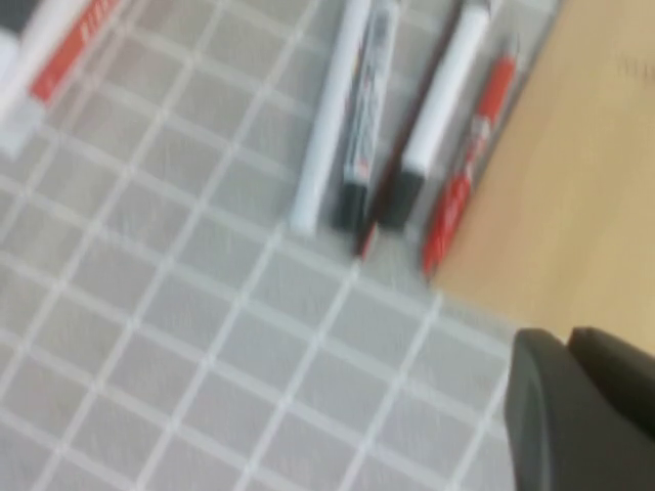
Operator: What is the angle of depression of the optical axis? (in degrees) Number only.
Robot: 80
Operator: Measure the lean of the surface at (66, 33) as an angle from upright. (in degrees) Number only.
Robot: 8
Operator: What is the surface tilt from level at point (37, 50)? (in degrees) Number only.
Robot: 62
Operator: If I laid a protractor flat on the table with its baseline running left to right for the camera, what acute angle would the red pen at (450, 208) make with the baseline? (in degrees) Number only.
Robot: 68
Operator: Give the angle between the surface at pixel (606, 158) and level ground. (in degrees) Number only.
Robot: 3
